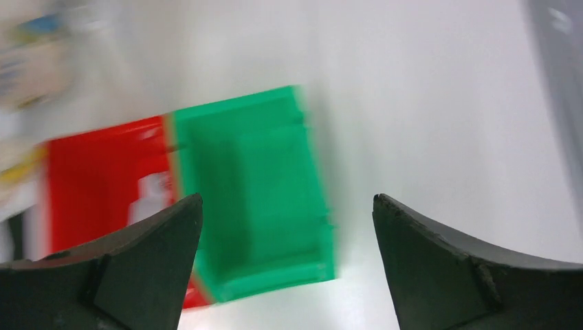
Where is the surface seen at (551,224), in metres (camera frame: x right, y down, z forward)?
(0.278, 0.062, 0.313)

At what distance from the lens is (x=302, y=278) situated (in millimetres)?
276

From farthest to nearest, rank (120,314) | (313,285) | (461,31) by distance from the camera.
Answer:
(461,31) > (313,285) > (120,314)

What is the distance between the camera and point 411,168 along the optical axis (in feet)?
1.089

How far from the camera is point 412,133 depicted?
0.340m

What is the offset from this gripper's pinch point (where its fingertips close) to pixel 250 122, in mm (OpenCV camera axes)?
(-39, -61, 154)

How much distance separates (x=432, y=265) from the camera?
0.087m

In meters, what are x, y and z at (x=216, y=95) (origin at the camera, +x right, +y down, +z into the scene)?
(-0.089, -0.085, 0.359)

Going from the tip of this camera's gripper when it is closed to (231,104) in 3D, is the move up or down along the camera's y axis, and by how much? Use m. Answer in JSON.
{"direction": "up", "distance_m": 0.074}

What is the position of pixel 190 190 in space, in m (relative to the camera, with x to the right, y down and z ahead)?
(-0.086, 0.021, 0.257)

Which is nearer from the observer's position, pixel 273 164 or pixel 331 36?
pixel 273 164

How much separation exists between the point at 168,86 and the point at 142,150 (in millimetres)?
94

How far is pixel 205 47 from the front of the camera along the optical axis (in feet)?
1.226

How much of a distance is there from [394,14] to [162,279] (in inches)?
15.58

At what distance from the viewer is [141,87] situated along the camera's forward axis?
0.366 m

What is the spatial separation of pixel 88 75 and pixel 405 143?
1.313 ft

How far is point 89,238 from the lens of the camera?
269mm

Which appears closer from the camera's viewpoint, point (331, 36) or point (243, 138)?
point (243, 138)

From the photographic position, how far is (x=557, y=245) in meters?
0.308

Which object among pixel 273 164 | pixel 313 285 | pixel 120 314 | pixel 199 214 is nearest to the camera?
pixel 120 314

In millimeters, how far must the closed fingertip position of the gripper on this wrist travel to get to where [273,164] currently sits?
190

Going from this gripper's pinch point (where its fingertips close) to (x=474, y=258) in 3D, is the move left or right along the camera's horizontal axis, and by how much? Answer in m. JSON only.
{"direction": "right", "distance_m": 0.046}

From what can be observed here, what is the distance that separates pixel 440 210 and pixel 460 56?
0.190 metres

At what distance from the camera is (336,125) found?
0.346 meters

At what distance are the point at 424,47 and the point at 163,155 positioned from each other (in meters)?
0.336

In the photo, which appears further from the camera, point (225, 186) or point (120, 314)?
point (225, 186)

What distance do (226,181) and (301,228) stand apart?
0.098m
